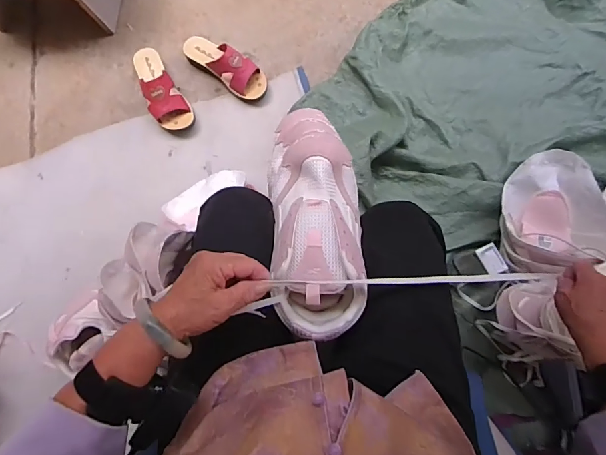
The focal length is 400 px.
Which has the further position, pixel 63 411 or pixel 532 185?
pixel 532 185

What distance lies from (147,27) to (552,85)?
1.020 metres

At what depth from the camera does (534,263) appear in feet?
2.532

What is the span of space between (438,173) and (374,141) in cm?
16.4

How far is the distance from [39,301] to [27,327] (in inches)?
2.34

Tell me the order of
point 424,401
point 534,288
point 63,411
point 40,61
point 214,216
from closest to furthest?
point 63,411, point 424,401, point 214,216, point 534,288, point 40,61

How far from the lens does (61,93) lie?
0.979 metres

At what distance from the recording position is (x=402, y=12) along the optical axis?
1.027 meters

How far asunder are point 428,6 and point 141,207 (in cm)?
86.6

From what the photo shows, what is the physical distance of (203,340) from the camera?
0.499m

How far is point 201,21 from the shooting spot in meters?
1.024

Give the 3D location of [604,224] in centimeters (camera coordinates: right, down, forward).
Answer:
(55.5, -0.5, 75.4)

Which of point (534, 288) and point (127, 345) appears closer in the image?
point (127, 345)

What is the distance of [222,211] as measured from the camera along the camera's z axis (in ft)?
1.665

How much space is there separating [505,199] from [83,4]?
1006mm

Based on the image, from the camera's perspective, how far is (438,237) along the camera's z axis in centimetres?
53.9

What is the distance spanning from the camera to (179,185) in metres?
0.933

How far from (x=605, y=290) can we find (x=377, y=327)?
0.270 meters

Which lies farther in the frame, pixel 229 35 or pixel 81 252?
pixel 229 35

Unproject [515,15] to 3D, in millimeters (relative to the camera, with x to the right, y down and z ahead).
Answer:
(531, -531, 1023)

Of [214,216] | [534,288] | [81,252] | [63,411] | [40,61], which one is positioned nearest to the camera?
[63,411]

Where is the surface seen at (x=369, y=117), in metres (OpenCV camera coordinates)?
(0.153, -0.255, 0.935)

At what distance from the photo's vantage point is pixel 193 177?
36.84 inches
